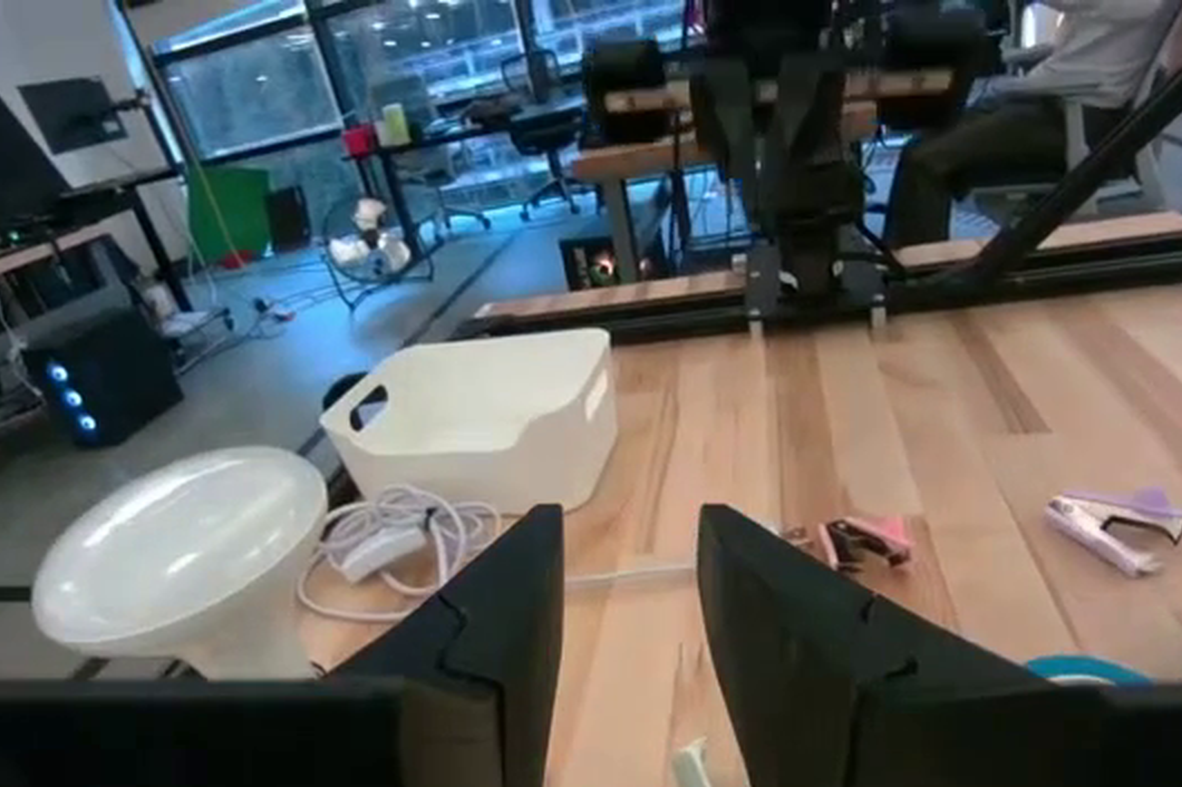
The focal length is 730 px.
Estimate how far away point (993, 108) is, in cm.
203.4
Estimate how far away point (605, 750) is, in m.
0.320
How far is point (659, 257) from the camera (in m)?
2.467
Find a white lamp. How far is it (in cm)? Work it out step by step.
Location: (166, 583)
Edge pixels: (55, 548), (302, 568)
Size in pixels = √((302 − 55)² + (568 − 548)²) = 248 px
Physical size ≈ 8.0 cm
Distance from the camera = focal length × physical size ÷ size in pixels = 730 × 8.0 ÷ 248 = 23.5 cm
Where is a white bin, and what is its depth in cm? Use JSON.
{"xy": [522, 438], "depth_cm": 45.7}
